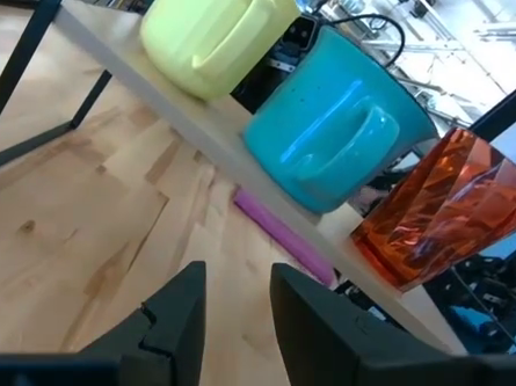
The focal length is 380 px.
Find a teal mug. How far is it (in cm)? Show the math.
Pixel: (340, 119)
Endpoints: (278, 183), (387, 74)
Size in pixels = √((387 − 278)² + (183 − 74)²) = 154 px
Physical size ≈ 10.1 cm
Distance from the camera = focal length × physical size ÷ size in pixels = 380 × 10.1 ÷ 154 = 24.9 cm
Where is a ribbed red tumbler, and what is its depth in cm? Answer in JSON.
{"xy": [466, 198], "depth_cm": 27.5}
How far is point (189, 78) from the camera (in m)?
0.275
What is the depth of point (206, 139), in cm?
25.6
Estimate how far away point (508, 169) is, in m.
0.262
